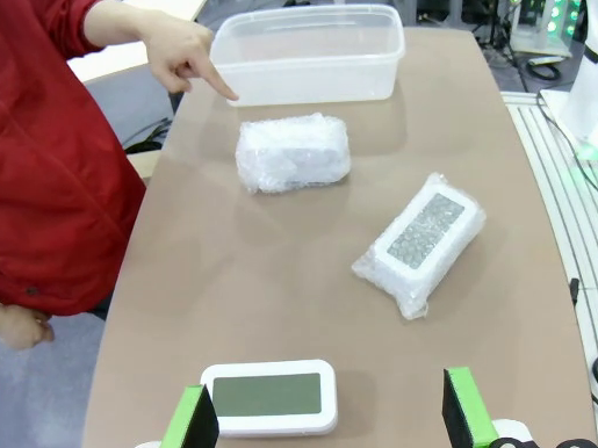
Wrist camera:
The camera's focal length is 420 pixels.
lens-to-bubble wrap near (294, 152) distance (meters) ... 0.532
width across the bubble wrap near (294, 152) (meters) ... 0.099
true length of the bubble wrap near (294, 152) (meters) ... 0.148
